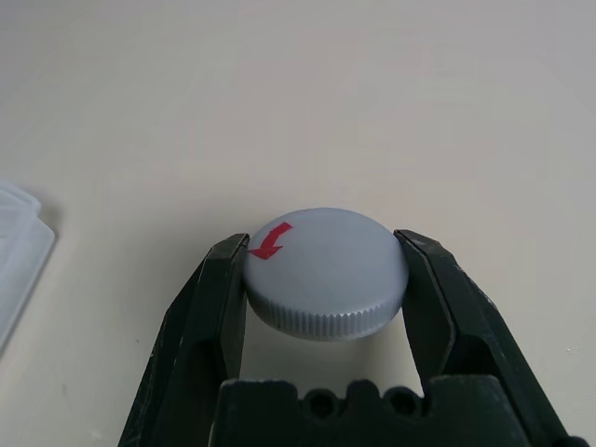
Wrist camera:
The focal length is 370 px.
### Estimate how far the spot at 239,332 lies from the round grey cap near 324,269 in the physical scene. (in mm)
28 mm

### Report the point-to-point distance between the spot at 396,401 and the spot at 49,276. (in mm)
155 mm

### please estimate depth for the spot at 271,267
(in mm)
105 mm

